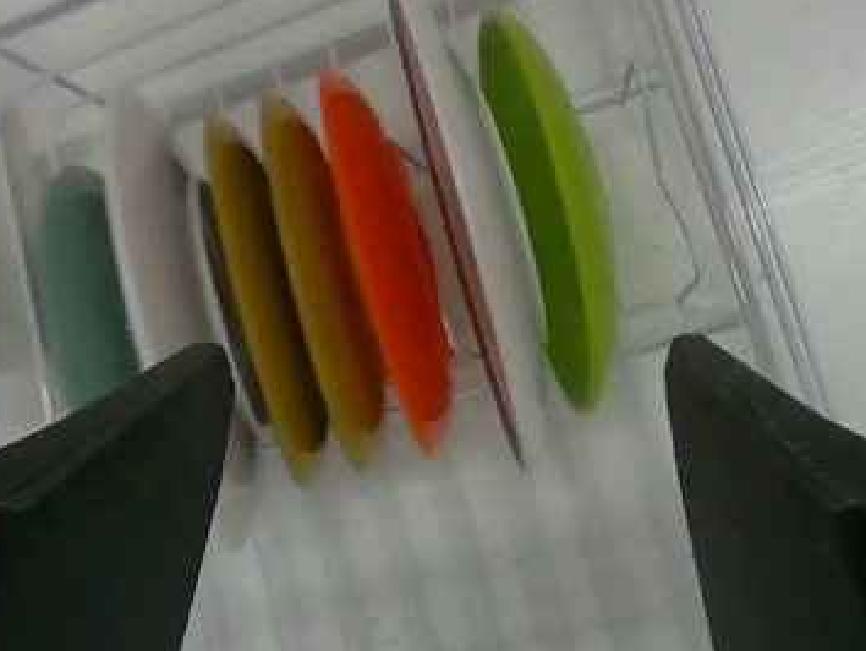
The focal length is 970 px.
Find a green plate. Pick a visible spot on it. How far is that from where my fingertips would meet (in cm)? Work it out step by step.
Where the fingertips would meet: pixel (447, 357), depth ≈ 14.9 cm
Green plate: pixel (551, 152), depth ≈ 29.4 cm
Ahead = object depth - fingertip depth = 29.4 - 14.9 = 14.5 cm
Right of the fingertips ≈ 2.6 cm
Down from the fingertips ≈ -4.3 cm
Total distance = sqrt(ahead^2 + right^2 + down^2) = sqrt(14.5^2 + 2.6^2 + (-4.3)^2) = 15.3 cm
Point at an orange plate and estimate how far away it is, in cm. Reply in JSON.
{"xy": [382, 223], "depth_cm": 29.9}
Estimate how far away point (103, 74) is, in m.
0.486
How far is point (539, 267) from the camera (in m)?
0.297
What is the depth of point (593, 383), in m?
0.314
